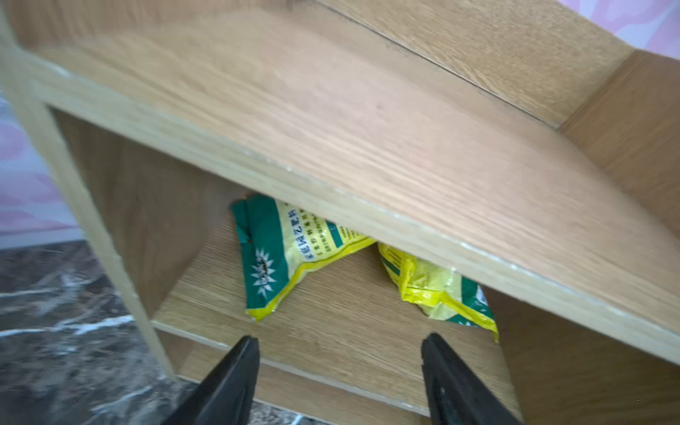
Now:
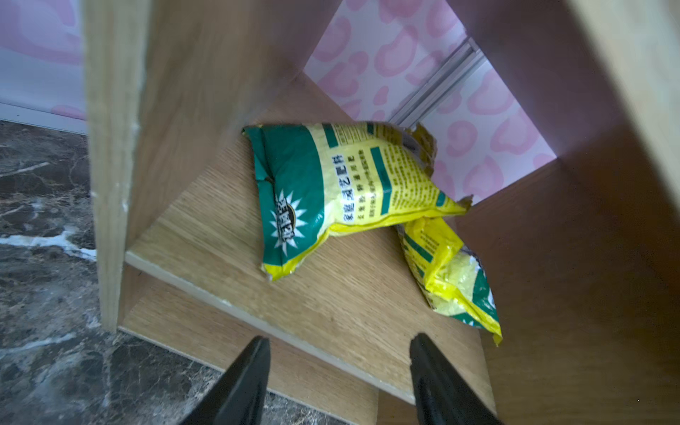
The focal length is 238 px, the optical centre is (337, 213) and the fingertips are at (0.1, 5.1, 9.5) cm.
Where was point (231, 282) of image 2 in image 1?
[226, 327]
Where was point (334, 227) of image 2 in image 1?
[304, 266]
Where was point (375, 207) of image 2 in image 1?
[328, 243]
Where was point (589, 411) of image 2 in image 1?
[603, 398]
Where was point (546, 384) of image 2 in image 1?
[561, 375]
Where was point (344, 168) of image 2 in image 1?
[297, 219]
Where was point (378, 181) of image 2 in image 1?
[324, 222]
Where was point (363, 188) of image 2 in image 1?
[312, 232]
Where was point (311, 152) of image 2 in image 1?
[273, 212]
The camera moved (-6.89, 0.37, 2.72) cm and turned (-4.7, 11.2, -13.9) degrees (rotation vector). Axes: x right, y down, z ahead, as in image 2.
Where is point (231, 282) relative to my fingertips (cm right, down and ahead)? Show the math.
Match in image 1: (226, 327)
Lens distortion: small
With the camera's turn undone = (226, 327) rotated by (4.7, -11.2, 13.9) degrees = (143, 279)
Disparity in x = 143 − 231 = -88 px
Pixels from centre = 143 − 337 = -194 px
Depth = (focal length × move right − pixels from centre × move ahead) / disparity = (238 × (-6.89) − (-194) × 2.72) / (-88) = (-1639.82 − (-527.68)) / (-88) = -1112.14 / (-88) = 12.6 cm
Right of the camera ≈ -5.6 cm
Down from the camera ≈ 3.4 cm
Offset = (right, down, depth) − fingertips = (-5.6, 3.4, 12.6) − (0.1, 5.1, 9.5) = (-5.7, -1.7, 3.1) cm
If I closed now, would that point be between the fingertips? no
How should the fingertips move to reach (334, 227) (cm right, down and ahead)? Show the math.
Match in image 1: (304, 266)
Lens distortion: small
With the camera's turn undone = (304, 266) rotated by (4.7, -11.2, 13.9) degrees = (246, 233)
Disparity in x = 246 − 334 = -88 px
Pixels from centre = 246 − 337 = -91 px
Depth = (focal length × move right − pixels from centre × move ahead) / disparity = (238 × (-6.89) − (-91) × 2.72) / (-88) = (-1639.82 − (-247.52)) / (-88) = -1392.3 / (-88) = 15.8 cm
Right of the camera = (x − centre x) × depth / focal length = (334 − 337) × 15.8 / 238 = -0.2 cm
Down from the camera = (y − centre y) × depth / focal length = (227 − 213) × 15.8 / 238 = 0.9 cm
Offset = (right, down, depth) − fingertips = (-0.2, 0.9, 15.8) − (0.1, 5.1, 9.5) = (-0.3, -4.2, 6.3) cm
If I closed now, would that point be between the fingertips? no
